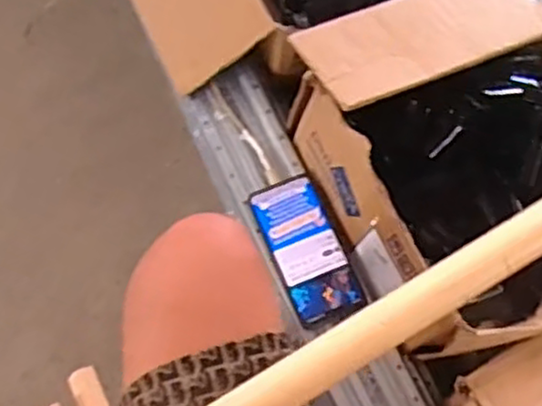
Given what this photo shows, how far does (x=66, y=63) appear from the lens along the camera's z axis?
1.057 m

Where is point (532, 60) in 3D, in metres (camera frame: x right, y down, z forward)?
(0.294, -0.160, 0.815)

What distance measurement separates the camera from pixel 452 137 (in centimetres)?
80.3

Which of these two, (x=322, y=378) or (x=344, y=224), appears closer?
(x=322, y=378)

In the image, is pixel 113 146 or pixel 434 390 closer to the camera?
pixel 434 390

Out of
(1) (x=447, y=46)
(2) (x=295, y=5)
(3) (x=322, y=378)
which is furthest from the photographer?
(2) (x=295, y=5)

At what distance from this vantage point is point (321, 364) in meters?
0.409

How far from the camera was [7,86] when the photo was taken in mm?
1061

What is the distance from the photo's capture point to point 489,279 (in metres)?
0.423

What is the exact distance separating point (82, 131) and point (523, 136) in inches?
23.09

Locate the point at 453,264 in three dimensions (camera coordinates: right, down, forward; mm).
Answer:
(108, 36, 429)

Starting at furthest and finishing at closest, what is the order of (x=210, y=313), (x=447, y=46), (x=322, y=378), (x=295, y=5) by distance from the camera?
(x=295, y=5), (x=447, y=46), (x=210, y=313), (x=322, y=378)

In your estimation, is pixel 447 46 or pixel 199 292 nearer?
pixel 199 292

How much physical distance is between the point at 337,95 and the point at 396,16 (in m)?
0.140

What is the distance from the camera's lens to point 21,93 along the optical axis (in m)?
1.055

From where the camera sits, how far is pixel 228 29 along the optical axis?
2.707 feet

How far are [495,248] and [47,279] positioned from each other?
65.6 centimetres

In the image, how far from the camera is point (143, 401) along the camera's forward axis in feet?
1.357

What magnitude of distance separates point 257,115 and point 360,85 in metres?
0.153

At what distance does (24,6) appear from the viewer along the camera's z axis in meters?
1.085

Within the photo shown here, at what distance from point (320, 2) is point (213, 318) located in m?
0.569

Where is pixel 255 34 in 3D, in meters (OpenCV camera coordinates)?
(-0.017, -0.190, 0.819)

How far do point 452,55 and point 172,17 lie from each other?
323 mm
